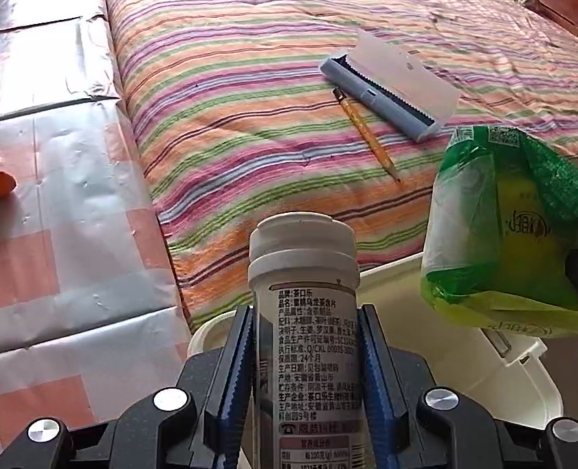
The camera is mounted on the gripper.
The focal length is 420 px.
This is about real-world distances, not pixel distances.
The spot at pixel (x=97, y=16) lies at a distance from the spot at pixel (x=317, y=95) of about 35.9 centimeters.
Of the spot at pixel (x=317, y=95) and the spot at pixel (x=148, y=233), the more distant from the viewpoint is the spot at pixel (x=317, y=95).
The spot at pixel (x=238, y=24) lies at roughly 55.4 centimeters from the camera.
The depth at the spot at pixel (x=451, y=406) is 7.6 centimeters.
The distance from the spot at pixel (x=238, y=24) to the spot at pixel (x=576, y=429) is 61.2 centimeters.
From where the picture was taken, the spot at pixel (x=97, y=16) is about 51.1 centimeters away.
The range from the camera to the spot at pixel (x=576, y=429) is 6.3 centimeters.
